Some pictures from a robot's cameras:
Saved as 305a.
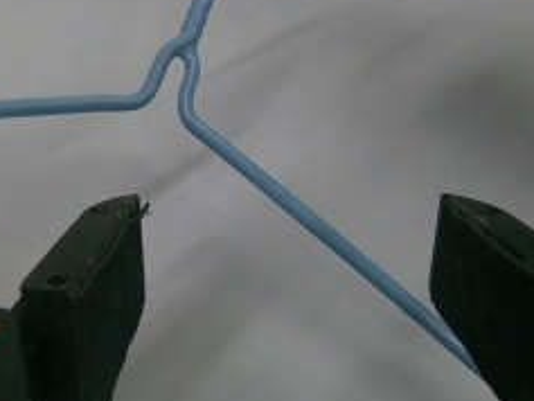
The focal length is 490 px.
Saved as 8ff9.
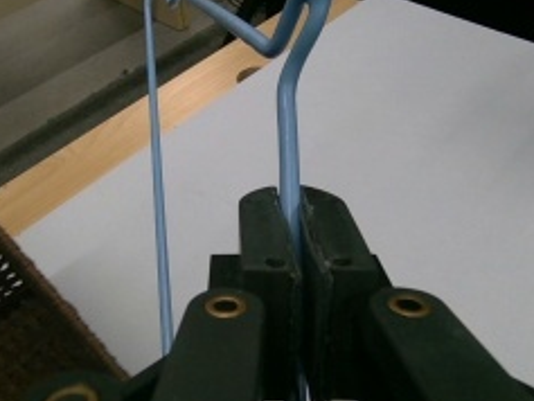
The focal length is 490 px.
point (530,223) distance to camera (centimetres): 44.4
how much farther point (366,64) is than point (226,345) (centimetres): 54.5
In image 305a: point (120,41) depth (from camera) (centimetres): 19.2
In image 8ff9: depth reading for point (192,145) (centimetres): 52.6
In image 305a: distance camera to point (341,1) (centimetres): 23.9
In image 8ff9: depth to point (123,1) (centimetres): 196.9
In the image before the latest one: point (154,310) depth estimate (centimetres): 13.8
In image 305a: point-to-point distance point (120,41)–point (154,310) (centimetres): 11.2
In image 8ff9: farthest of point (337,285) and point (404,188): point (404,188)
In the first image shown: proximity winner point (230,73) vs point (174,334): point (174,334)
